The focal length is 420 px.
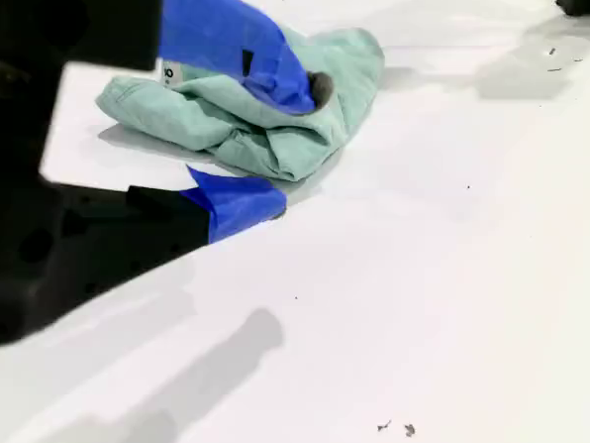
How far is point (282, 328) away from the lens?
0.515ft

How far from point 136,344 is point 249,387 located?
0.143 feet

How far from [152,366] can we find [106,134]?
0.559ft

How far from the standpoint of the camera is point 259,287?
0.171 meters

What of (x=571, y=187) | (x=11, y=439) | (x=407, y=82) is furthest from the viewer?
(x=407, y=82)

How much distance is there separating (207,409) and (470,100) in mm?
255

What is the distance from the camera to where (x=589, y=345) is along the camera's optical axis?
0.142m

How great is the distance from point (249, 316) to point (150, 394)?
0.041m

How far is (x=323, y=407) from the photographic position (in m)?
0.135

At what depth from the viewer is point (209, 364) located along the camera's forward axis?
0.486 ft

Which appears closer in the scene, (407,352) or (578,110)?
(407,352)

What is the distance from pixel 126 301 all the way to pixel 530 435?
0.141m

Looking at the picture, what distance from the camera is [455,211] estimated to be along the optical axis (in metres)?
0.199

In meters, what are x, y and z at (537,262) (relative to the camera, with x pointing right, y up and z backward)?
(0.100, -0.018, -0.173)

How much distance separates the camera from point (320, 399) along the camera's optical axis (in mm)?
137

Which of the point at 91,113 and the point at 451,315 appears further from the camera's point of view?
the point at 91,113

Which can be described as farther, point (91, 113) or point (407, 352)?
point (91, 113)

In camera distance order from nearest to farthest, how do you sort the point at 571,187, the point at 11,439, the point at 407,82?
the point at 11,439
the point at 571,187
the point at 407,82

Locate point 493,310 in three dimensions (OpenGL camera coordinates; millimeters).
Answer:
(74, -36, -157)

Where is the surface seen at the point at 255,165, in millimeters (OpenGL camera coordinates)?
(-19, 31, -211)

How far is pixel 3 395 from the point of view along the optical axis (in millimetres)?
143

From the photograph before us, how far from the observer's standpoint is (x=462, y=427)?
12.7cm
